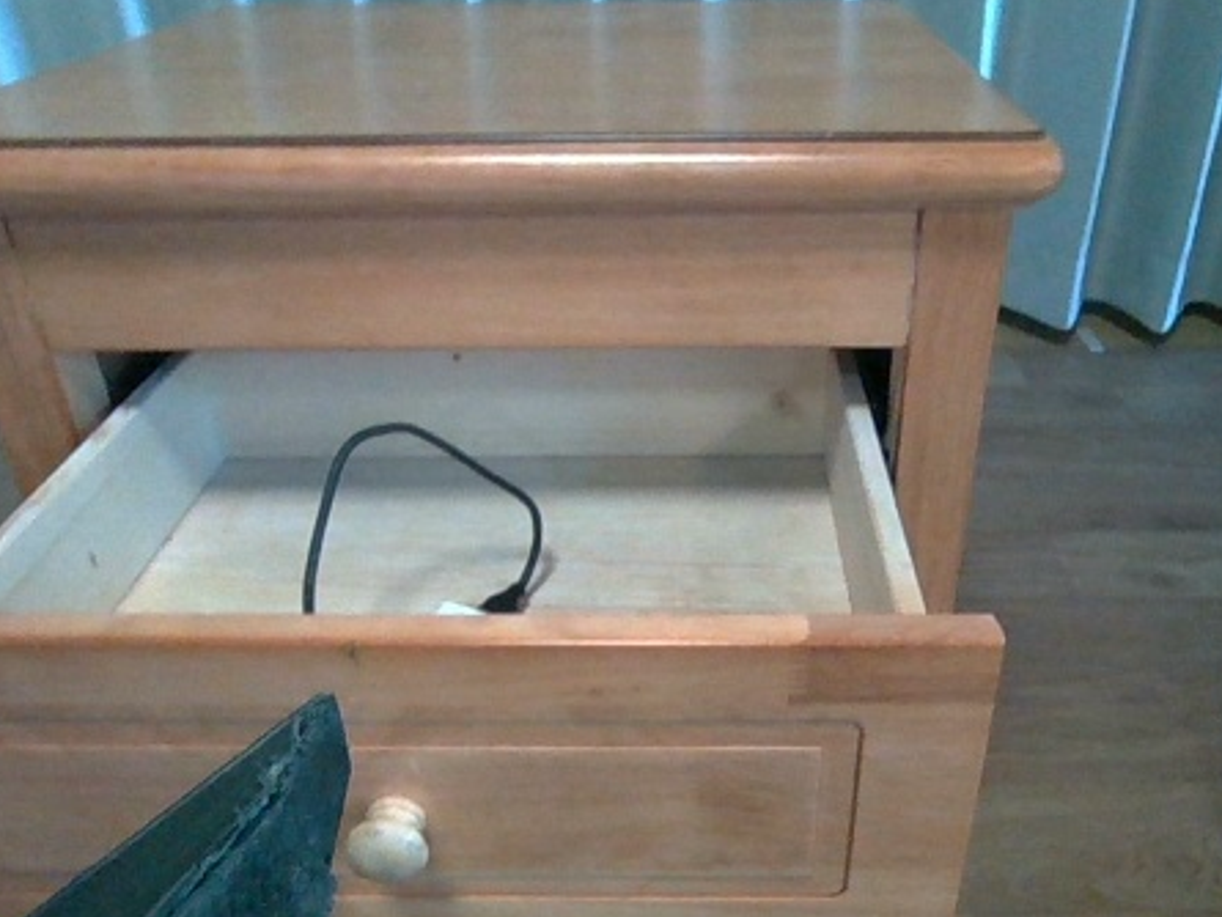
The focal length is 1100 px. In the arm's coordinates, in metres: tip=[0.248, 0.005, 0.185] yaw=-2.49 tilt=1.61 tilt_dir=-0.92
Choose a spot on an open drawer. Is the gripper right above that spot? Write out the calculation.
Open drawer: pixel (632, 767)
Spot straight below the gripper: below the picture
Error right in the picture ~ -0.029 m
Error up in the picture ~ 0.176 m
Picture right, in the arm's axes = (cos(yaw), sin(yaw)) = (cos(-2.49), sin(-2.49)) = (-0.795, -0.606)
Picture up, in the arm's axes = (-sin(yaw), cos(yaw)) = (0.606, -0.795)
Move = error right * picture right + error up * picture up = -0.029 * (-0.795, -0.606) + 0.176 * (0.606, -0.795) = (0.130, -0.122) m
Target = tip + move = (0.248, 0.005) + (0.130, -0.122) = (0.378, -0.117) m
Length of the move = sqrt(0.130**2 + (-0.122)**2) = 0.178 m
Lined up (within 0.02 m)? 0.178 >= 0.02, so no
